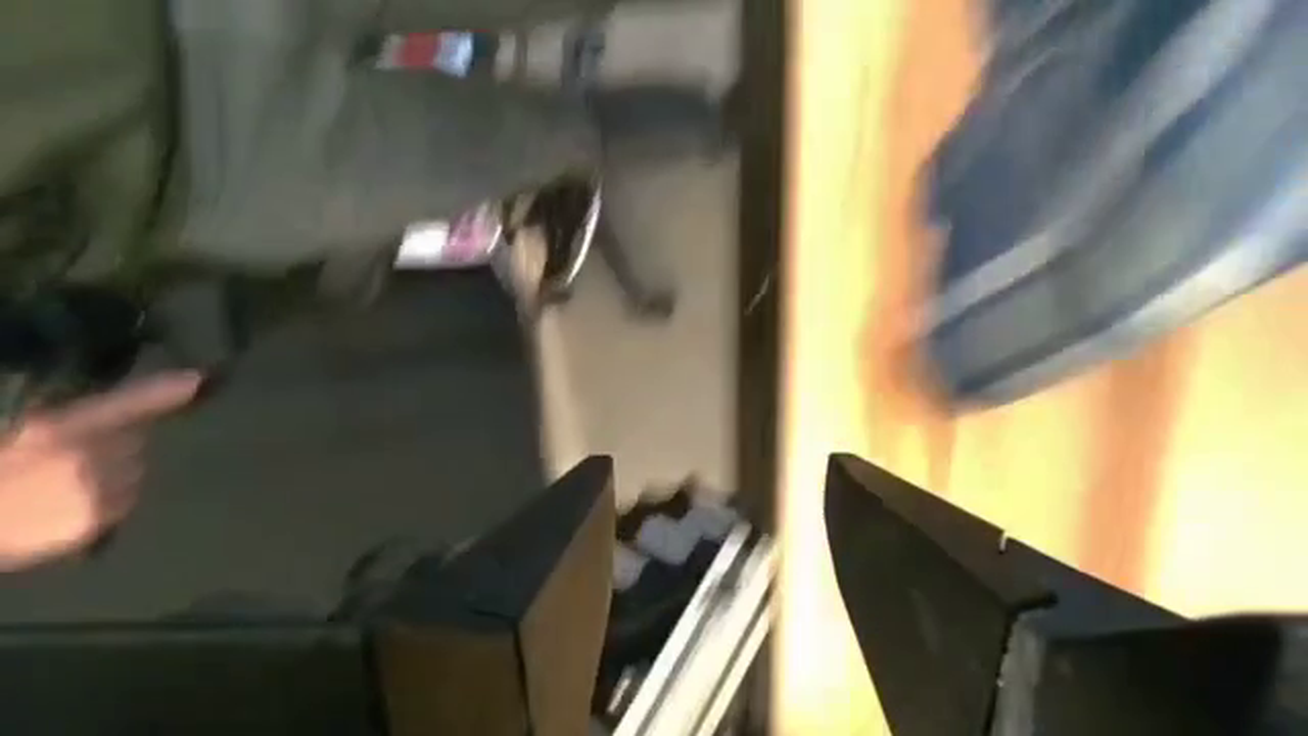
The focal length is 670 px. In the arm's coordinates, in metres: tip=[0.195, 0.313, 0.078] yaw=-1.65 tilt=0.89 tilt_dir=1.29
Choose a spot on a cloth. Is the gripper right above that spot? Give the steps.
Cloth: at (1118, 172)
Where the gripper would land: (966, 404)
Offset right in the picture ≈ 0.026 m
Offset up in the picture ≈ 0.052 m
Picture right, in the arm's axes = (cos(yaw), sin(yaw)) = (cos(-1.65), sin(-1.65)) = (-0.079, -0.997)
Picture up, in the arm's axes = (-sin(yaw), cos(yaw)) = (0.997, -0.079)
Move = offset right × picture right + offset up × picture up = 0.026 × (-0.079, -0.997) + 0.052 × (0.997, -0.079) = (0.050, -0.030) m
New position = tip + move = (0.195, 0.313) + (0.050, -0.030) = (0.245, 0.283) m
Length of the move = √(0.050² + (-0.030)²) = 0.058 m
Lined up (within 0.02 m)? 0.058 ≥ 0.02, so no
